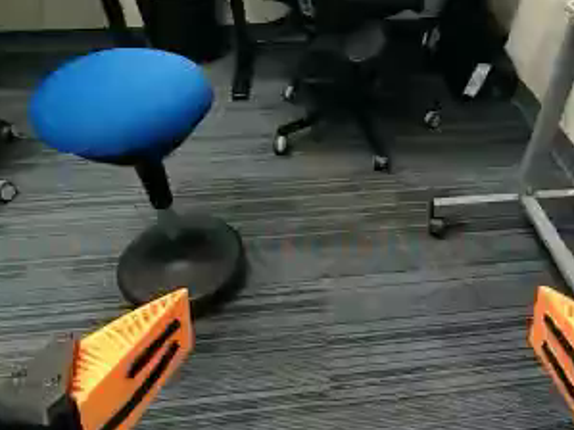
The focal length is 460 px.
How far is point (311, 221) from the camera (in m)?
1.40
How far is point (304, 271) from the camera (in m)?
1.25
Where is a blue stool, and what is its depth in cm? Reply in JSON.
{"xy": [123, 106], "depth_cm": 78.1}
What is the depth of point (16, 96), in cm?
191.7
